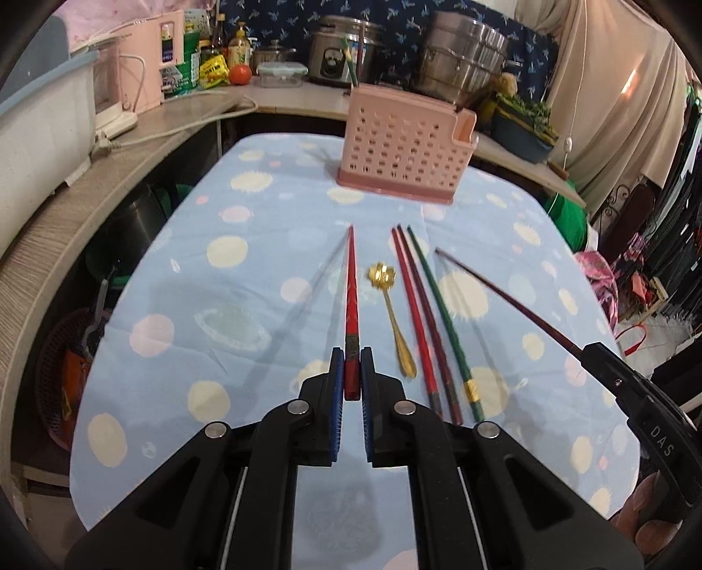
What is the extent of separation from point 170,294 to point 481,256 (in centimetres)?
36.0

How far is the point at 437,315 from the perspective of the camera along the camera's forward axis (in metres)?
0.25

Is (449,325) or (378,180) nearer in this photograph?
(449,325)

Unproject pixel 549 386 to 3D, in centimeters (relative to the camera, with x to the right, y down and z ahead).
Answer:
(21.0, 10.9, 21.6)

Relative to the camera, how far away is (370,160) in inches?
13.45

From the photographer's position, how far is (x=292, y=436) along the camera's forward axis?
0.213 feet

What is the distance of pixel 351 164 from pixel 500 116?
62.8 centimetres

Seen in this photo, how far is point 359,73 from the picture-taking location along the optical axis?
2.151 feet

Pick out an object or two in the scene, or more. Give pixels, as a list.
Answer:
- red chopstick (352, 303)

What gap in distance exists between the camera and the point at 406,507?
0.464 ft

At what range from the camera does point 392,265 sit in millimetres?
284

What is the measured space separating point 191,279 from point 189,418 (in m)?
0.13

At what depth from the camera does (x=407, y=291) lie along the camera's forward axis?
0.26m

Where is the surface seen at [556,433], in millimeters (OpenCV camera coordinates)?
(208, 151, 182)

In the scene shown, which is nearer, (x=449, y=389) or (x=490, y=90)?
(x=449, y=389)

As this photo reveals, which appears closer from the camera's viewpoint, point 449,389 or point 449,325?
point 449,389

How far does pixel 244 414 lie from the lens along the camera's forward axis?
0.17m

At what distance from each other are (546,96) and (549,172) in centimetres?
44.2
